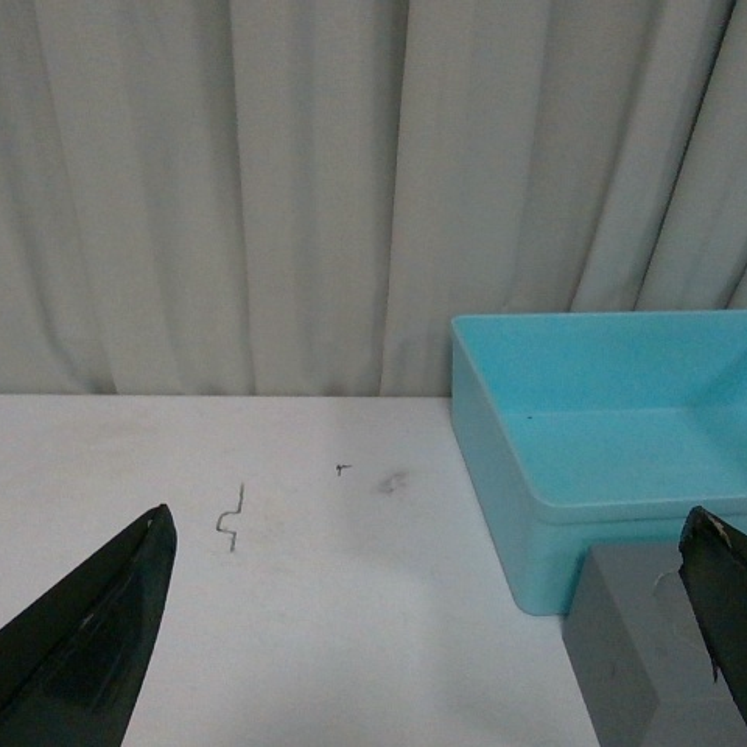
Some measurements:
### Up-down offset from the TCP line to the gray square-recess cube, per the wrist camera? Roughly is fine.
Down: 18 cm.

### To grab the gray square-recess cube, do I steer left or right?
Right.

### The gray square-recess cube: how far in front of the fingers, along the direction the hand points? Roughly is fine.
About 11 cm.

